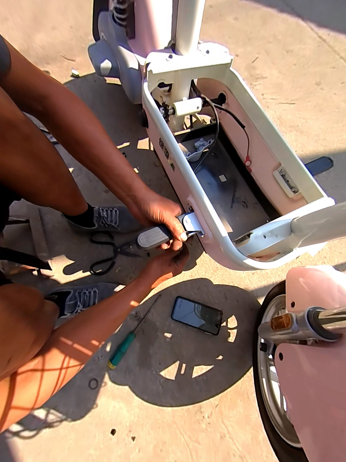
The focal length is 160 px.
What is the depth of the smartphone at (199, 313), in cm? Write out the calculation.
Opposite edges: (173, 307), (221, 324)
Actual span across the view ≈ 17.6 cm
Apparent span = √((221 − 173)² + (324 − 307)²) = 51 px
Distance from the camera = focal length × actual span ÷ apparent span = 160 × 17.6 ÷ 51 = 55.2 cm
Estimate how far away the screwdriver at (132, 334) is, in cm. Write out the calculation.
Opposite edges: (159, 294), (111, 369)
Actual span across the view ≈ 30.1 cm
Apparent span = √((159 − 111)² + (369 − 294)²) = 89 px
Distance from the camera = focal length × actual span ÷ apparent span = 160 × 30.1 ÷ 89 = 54.1 cm
